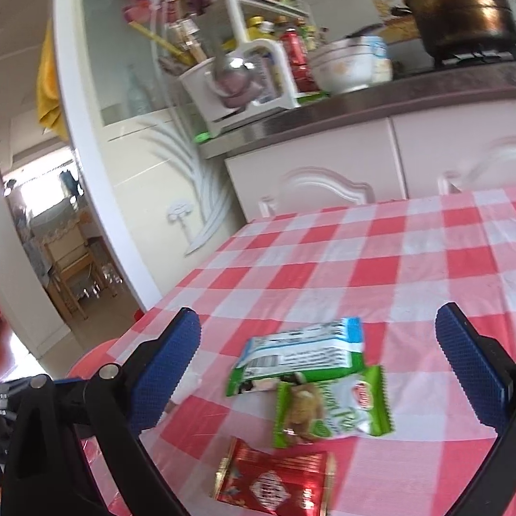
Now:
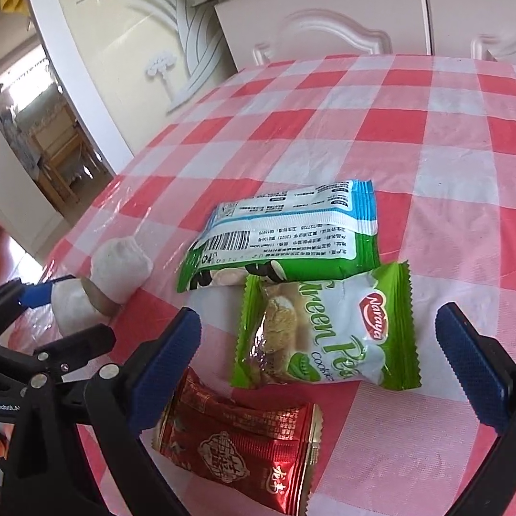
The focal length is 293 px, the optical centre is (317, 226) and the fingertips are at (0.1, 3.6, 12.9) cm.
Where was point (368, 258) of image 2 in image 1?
[358, 365]
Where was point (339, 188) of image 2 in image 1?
[337, 324]
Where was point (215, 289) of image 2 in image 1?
[256, 393]
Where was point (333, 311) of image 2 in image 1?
[337, 395]
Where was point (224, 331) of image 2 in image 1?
[264, 419]
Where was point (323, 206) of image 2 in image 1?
[327, 336]
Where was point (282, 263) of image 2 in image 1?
[303, 373]
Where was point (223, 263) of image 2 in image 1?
[262, 375]
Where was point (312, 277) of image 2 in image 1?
[323, 378]
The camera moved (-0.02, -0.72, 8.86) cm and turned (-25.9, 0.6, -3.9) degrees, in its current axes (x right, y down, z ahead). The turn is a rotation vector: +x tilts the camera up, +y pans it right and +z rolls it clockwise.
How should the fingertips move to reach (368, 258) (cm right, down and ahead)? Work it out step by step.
In image 1: (358, 365)
Lens distortion: too large to triangulate
Depth by eye ~ 14.5 cm
Right of the camera = (x - centre x) * depth / focal length = (368 - 317) * 14.5 / 293 = 2.5 cm
Down from the camera = (y - centre y) * depth / focal length = (258 - 226) * 14.5 / 293 = 1.6 cm
Offset = (right, down, depth) - fingertips = (2.5, 1.6, 14.5) - (0.1, 3.6, 12.9) = (2.4, -2.0, 1.6) cm
Between the fingers? no
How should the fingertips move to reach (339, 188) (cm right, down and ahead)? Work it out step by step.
In image 1: (337, 324)
Lens distortion: small
With the camera's turn undone = (337, 324) rotated by (25.9, -0.6, 3.9) degrees = (331, 189)
Shift in x = 331 - 339 = -8 px, too small to triangulate
Depth by eye ~ 17.4 cm
Right of the camera = (x - centre x) * depth / focal length = (339 - 317) * 17.4 / 293 = 1.3 cm
Down from the camera = (y - centre y) * depth / focal length = (188 - 226) * 17.4 / 293 = -2.3 cm
Offset = (right, down, depth) - fingertips = (1.3, -2.3, 17.4) - (0.1, 3.6, 12.9) = (1.2, -5.9, 4.5) cm
Between the fingers? no
